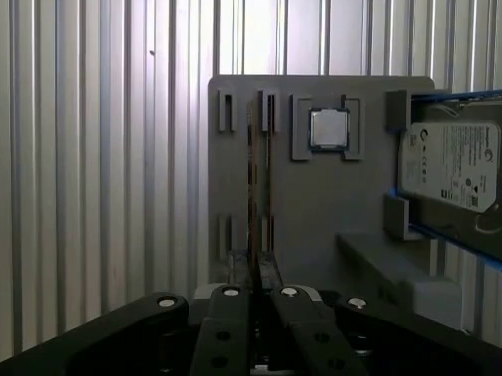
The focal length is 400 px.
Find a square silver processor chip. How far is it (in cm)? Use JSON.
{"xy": [329, 123], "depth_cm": 34.2}
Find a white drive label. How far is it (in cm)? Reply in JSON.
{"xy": [449, 160], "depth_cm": 28.3}
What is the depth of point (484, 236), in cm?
25.1
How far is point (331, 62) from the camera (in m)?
0.359
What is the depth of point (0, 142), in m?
0.349
